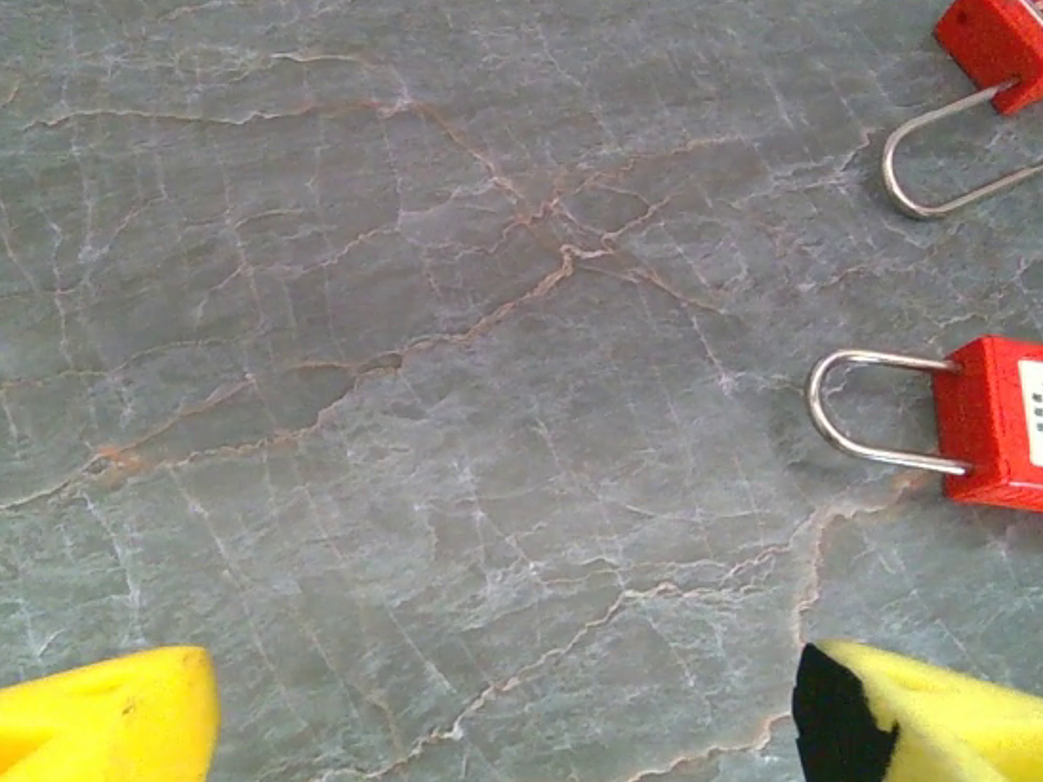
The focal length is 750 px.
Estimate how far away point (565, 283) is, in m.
0.200
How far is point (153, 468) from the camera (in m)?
0.173
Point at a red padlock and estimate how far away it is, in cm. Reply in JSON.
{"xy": [1022, 29], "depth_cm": 22.2}
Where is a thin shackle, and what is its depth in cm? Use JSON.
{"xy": [925, 462], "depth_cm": 18.6}
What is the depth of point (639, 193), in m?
0.212
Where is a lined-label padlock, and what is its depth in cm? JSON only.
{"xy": [1019, 405], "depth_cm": 17.8}
